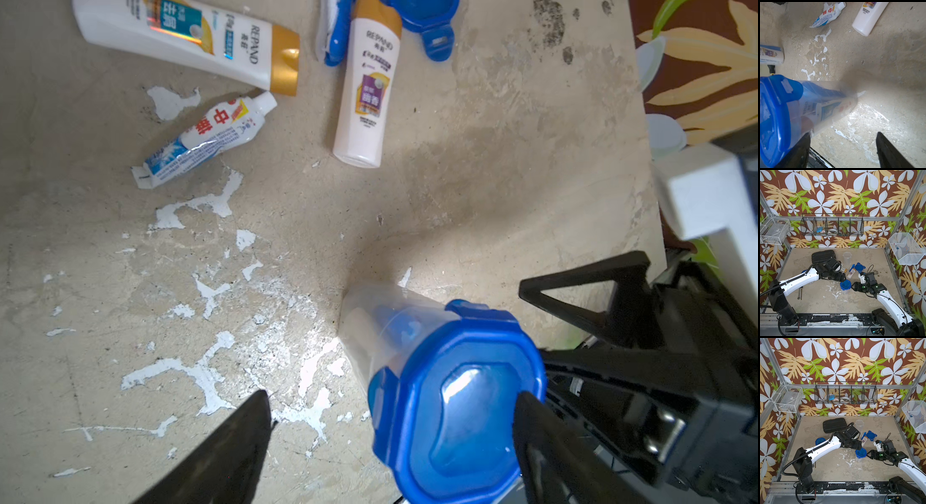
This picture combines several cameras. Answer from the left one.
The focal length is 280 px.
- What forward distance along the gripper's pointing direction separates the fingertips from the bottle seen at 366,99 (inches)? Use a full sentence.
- The fingertips would draw level with the bottle seen at 366,99 after a forward move of 7.2 inches.
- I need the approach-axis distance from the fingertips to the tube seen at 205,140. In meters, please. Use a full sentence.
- The fingertips would draw level with the tube seen at 205,140 after a forward move of 0.137 meters.
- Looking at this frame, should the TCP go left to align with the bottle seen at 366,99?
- yes
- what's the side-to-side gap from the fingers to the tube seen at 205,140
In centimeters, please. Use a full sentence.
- To be in line with the tube seen at 205,140, the fingertips should slide 12.4 centimeters to the left.
